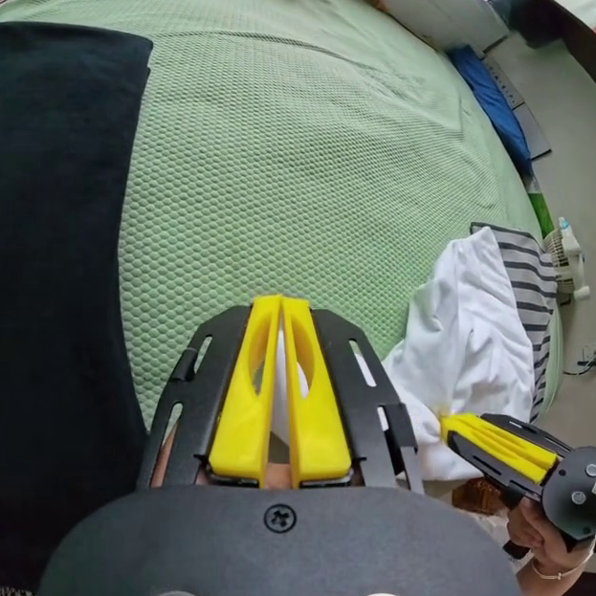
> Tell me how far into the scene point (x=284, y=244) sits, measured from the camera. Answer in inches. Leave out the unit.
10.1
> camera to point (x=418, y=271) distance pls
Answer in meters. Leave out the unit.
0.342
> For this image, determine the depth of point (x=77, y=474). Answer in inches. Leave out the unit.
3.5
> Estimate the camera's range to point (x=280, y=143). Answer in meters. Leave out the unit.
0.275
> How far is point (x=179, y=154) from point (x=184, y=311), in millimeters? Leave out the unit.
146
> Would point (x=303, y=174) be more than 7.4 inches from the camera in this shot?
yes
